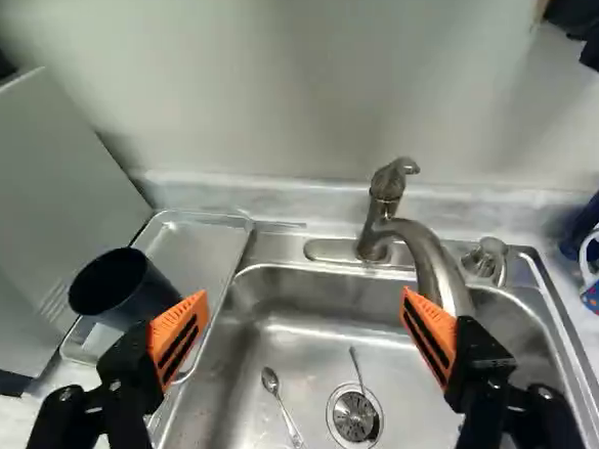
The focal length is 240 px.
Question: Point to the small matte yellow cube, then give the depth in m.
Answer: Small matte yellow cube not visible

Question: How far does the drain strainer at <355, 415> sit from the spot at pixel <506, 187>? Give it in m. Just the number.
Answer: 0.518

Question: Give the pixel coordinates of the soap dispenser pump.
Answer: <486, 259>

